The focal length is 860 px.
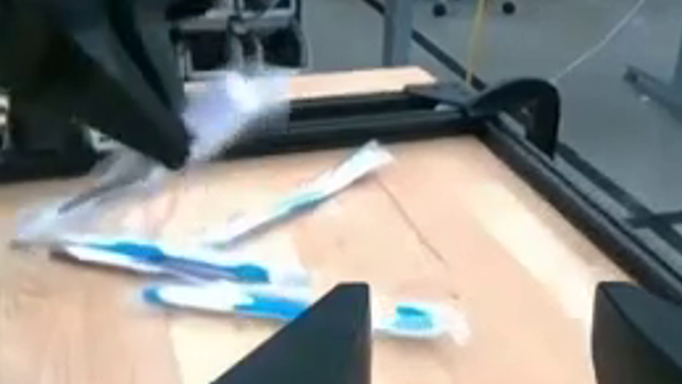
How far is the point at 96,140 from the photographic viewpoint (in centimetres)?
67.1

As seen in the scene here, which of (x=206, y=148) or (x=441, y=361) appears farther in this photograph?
(x=441, y=361)

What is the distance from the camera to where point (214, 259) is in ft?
1.84

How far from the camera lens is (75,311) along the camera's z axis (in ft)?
1.69

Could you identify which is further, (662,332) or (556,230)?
(556,230)

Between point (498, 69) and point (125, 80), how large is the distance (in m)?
3.14

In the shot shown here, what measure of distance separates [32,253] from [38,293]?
0.153ft

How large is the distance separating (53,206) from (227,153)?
0.469 feet

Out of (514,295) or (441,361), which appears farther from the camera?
(514,295)

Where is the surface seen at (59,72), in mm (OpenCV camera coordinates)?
(-102, -44, 316)

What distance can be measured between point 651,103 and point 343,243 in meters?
2.77

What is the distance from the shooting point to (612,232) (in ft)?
1.92

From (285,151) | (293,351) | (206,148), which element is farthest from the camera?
(285,151)

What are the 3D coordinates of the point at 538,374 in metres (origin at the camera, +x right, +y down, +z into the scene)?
(0.111, 0.103, 0.473)

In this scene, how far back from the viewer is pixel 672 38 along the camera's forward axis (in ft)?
12.47

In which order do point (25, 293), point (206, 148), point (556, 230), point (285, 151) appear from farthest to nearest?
point (285, 151) > point (556, 230) > point (25, 293) > point (206, 148)

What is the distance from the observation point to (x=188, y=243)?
0.58 meters

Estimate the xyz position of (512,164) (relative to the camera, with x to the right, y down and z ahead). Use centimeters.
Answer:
(14.4, -2.3, 70.1)

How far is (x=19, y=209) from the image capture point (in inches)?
24.33

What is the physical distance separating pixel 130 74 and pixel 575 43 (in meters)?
3.58

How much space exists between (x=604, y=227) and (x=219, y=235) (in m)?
0.27

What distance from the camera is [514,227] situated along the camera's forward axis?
0.62 metres

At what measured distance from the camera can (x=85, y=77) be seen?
31.5 centimetres
